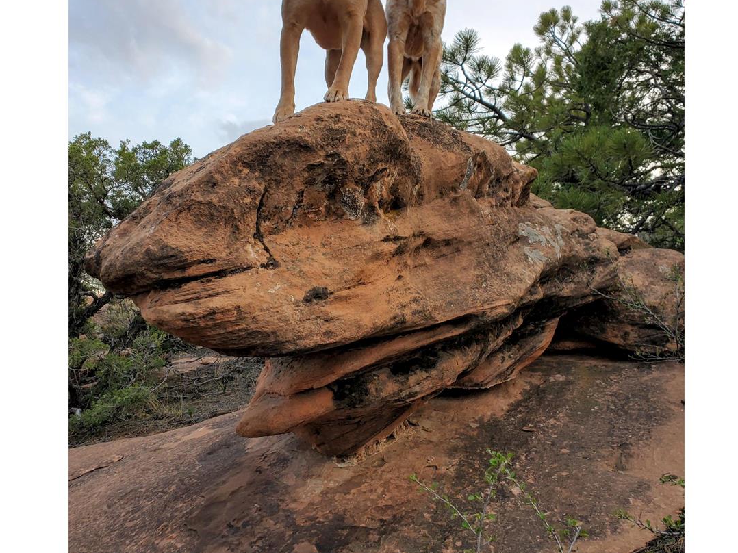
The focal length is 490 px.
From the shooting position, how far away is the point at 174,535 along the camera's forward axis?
4.26 metres

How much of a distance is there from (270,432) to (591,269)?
11.1 feet

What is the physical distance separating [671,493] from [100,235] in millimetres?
9180

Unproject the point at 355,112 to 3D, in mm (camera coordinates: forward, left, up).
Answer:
(2961, 82, 1009)

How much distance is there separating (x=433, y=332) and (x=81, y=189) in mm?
8086

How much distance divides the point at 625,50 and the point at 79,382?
10.6m

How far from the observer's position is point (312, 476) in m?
4.48

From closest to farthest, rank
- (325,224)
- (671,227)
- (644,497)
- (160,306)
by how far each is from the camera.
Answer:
(160,306) → (325,224) → (644,497) → (671,227)

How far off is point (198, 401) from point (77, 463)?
11.1ft

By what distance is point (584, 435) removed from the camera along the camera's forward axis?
4.50 meters

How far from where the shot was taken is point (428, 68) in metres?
4.21

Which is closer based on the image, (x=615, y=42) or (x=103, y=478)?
(x=103, y=478)

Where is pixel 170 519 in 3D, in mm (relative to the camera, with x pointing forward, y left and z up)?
(4478, 1698, -2062)

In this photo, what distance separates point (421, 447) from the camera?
15.1 ft

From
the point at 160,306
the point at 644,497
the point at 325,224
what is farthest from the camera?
the point at 644,497

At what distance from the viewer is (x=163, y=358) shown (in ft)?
31.6

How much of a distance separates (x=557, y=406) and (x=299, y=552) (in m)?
2.69

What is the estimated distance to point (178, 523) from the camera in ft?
14.4

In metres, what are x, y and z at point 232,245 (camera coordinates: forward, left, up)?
(2.58, 0.71, 0.17)

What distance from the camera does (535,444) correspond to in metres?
4.46

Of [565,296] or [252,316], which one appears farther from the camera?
[565,296]

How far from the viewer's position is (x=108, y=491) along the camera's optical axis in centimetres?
515

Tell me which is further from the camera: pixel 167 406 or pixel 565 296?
pixel 167 406
